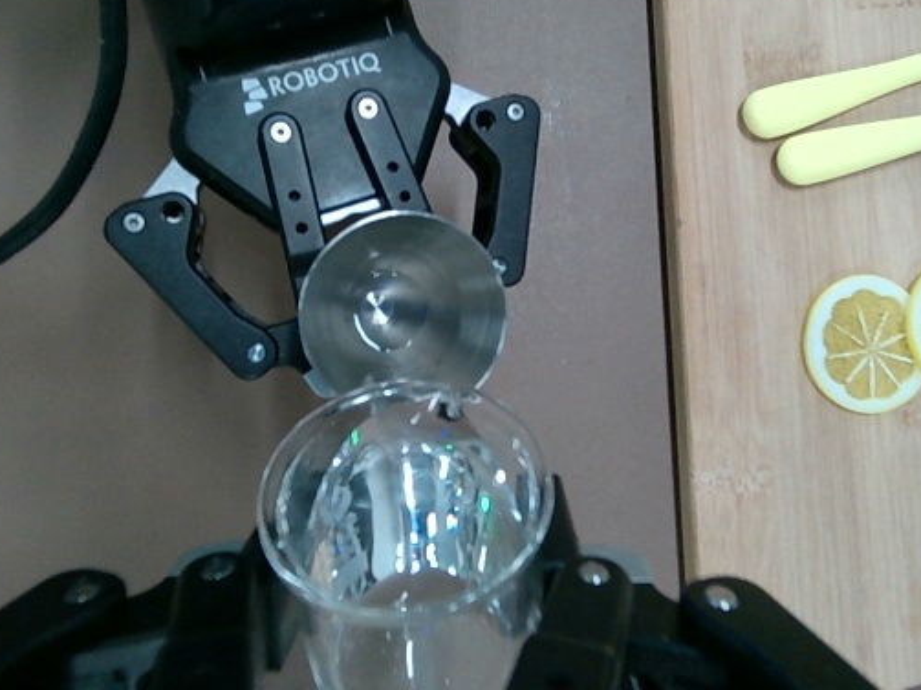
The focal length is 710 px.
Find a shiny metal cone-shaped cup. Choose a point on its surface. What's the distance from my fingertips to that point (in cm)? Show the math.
Where the fingertips would meet: at (428, 511), depth ≈ 16.4 cm
Shiny metal cone-shaped cup: at (401, 302), depth ≈ 16.2 cm
Forward = object depth − fingertip depth = 16.2 − 16.4 = -0.2 cm
Right of the fingertips ≈ -0.6 cm
Down from the fingertips ≈ -4.9 cm
Distance = √(forward² + right² + down²) = √((-0.2)² + (-0.6)² + (-4.9)²) = 4.9 cm
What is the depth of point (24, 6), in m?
0.306
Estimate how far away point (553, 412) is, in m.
0.309
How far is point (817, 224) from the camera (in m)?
0.308
